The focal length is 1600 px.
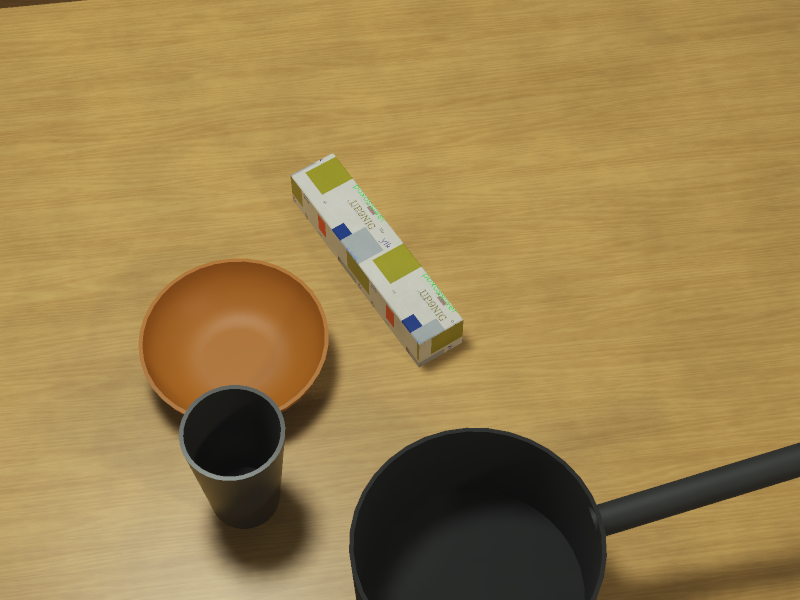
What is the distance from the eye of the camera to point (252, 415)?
3.682 feet

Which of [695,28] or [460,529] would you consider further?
[695,28]

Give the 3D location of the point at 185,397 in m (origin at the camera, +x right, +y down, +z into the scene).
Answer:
(-0.161, 0.073, 1.202)

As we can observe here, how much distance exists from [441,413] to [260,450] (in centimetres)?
14.4

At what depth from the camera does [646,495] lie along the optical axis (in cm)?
106.5

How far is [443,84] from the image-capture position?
53.99 inches

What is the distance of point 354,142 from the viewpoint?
1.340 metres

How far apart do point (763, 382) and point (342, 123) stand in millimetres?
410

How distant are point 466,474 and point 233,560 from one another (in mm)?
179

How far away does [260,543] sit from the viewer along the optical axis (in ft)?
3.790

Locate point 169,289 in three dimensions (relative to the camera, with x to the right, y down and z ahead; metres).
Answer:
(-0.176, -0.008, 1.222)

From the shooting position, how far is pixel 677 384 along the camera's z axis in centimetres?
122.1

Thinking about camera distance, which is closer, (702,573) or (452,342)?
(702,573)

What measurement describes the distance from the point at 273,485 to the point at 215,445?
5.9cm

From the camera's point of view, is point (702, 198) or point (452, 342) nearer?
point (452, 342)

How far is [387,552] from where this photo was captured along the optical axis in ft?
3.764

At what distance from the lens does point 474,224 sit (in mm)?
1297
